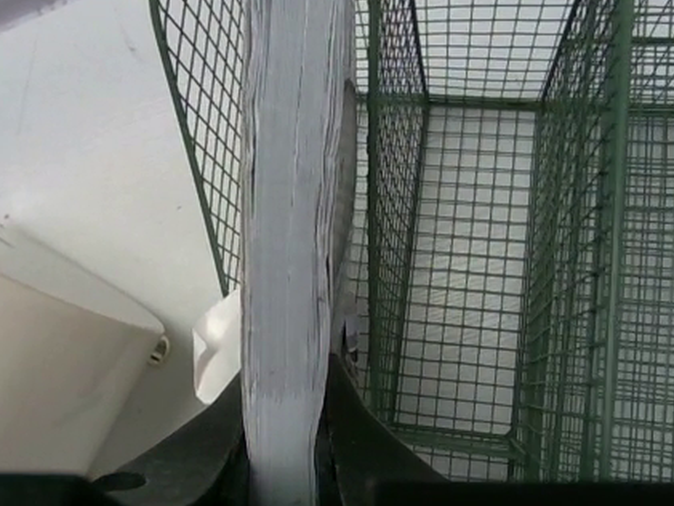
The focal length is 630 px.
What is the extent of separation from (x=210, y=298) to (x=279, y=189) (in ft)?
1.30

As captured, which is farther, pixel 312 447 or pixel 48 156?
pixel 48 156

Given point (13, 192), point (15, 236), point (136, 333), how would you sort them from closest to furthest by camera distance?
point (136, 333)
point (15, 236)
point (13, 192)

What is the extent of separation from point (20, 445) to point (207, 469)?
26.5cm

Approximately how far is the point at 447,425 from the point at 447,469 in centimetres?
3.0

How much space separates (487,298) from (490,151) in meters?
0.11

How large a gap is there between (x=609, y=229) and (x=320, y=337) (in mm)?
155

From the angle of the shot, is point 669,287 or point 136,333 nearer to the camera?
point 136,333

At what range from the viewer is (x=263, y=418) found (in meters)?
0.09

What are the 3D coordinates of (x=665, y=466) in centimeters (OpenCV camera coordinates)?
(20.9, 13.6, 39.1)

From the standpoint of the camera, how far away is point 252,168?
0.09m

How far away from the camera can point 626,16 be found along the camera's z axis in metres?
0.22

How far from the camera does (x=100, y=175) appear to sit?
0.51 m

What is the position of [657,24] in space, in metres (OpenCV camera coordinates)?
(0.229, -0.163, 0.463)

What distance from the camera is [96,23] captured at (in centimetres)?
54.5

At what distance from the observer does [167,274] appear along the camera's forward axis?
19.04 inches

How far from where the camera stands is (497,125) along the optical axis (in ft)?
1.53

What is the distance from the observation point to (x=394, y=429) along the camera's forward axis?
42.7cm

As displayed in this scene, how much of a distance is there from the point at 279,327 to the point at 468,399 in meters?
0.36

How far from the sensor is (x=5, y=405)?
0.28 metres

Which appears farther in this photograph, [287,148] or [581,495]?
[287,148]

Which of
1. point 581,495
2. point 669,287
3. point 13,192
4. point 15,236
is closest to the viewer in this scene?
point 581,495

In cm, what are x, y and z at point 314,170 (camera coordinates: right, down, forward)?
(-0.3, -1.1, 8.9)
